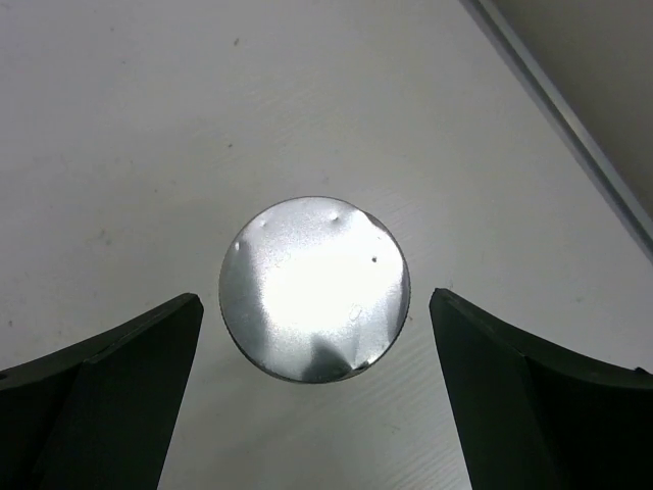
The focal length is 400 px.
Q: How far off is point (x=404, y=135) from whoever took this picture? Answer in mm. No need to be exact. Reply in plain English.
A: Along the camera's viewing axis, point (x=404, y=135) is 305mm out.
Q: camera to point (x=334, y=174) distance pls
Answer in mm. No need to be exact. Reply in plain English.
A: Point (x=334, y=174) sits 293mm from the camera.
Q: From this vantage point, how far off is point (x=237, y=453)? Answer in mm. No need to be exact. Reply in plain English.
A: The scene depth at point (x=237, y=453) is 242mm.
